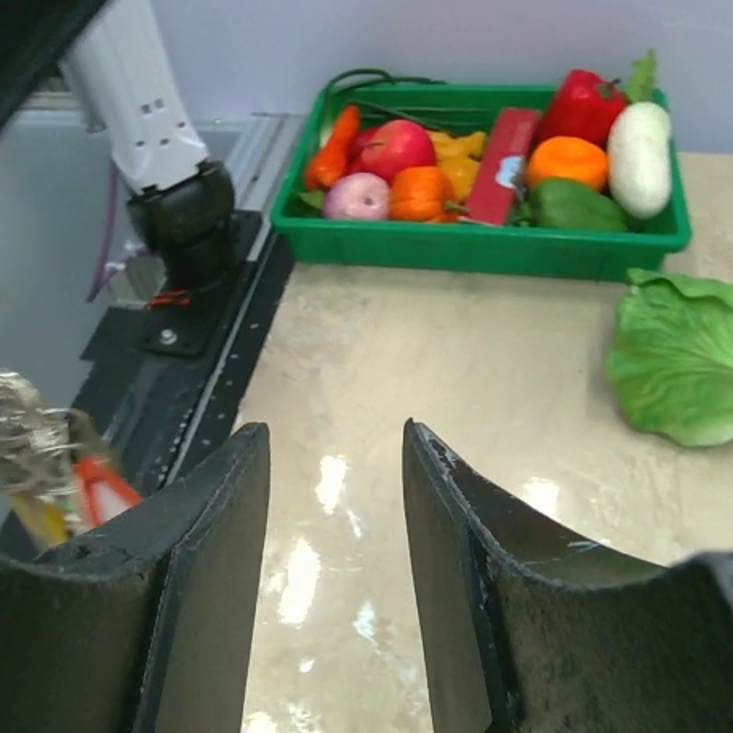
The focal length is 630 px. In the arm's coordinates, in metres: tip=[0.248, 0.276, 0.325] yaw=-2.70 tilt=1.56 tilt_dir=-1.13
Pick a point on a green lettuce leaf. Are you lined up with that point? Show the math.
Green lettuce leaf: at (712, 360)
Where the gripper would land if it went straight down: (385, 703)
Offset right in the picture ≈ 0.238 m
Offset up in the picture ≈ 0.192 m
Picture right, in the arm's axes = (cos(yaw), sin(yaw)) = (cos(-2.70), sin(-2.70)) = (-0.904, -0.427)
Picture up, in the arm's axes = (-sin(yaw), cos(yaw)) = (0.427, -0.904)
Move = offset right × picture right + offset up × picture up = 0.238 × (-0.904, -0.427) + 0.192 × (0.427, -0.904) = (-0.133, -0.275) m
Target = tip + move = (0.248, 0.276) + (-0.133, -0.275) = (0.115, 0.001) m
Distance to move = √((-0.133)² + (-0.275)²) = 0.305 m
Lined up (within 0.02 m)? 0.305 ≥ 0.02, so no
